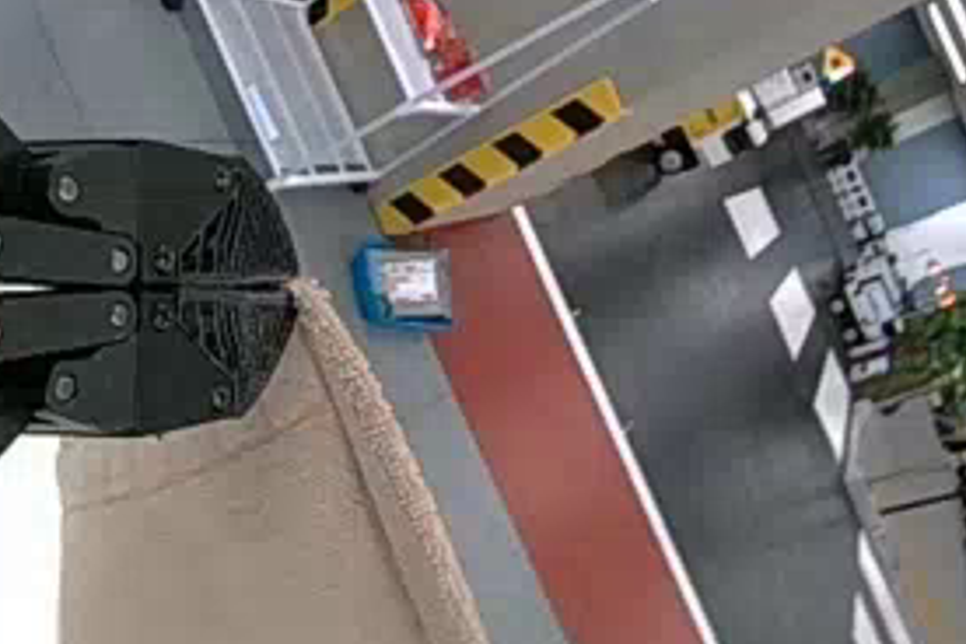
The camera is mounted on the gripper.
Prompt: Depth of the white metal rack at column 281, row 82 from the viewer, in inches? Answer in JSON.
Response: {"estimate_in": 77.8}

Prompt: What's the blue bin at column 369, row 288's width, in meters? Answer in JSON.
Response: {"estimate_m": 0.261}

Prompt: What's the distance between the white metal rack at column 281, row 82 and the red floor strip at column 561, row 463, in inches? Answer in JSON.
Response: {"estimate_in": 58.3}

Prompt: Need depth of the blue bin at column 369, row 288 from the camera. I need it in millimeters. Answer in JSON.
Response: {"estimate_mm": 1986}

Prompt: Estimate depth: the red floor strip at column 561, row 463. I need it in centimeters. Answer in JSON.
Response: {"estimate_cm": 257.3}

